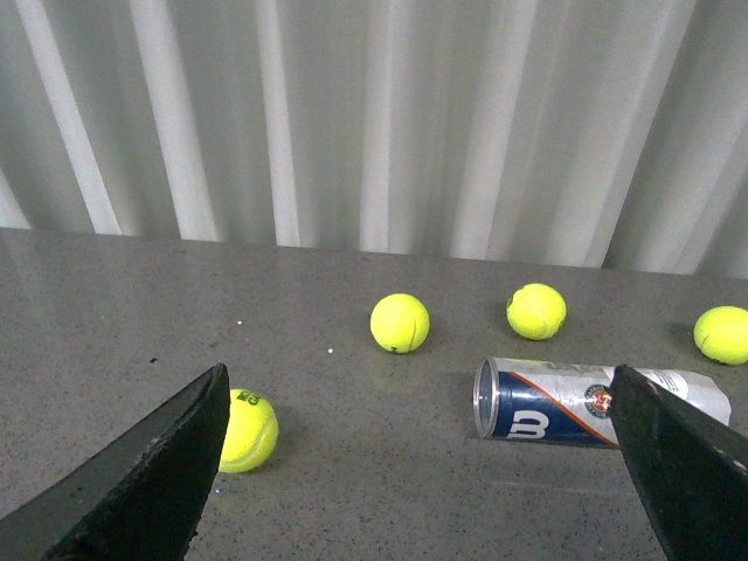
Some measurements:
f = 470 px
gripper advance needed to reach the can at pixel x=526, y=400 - 21.0 centimeters
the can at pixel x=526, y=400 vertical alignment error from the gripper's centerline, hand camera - 20.5 centimeters down
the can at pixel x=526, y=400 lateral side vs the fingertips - Right
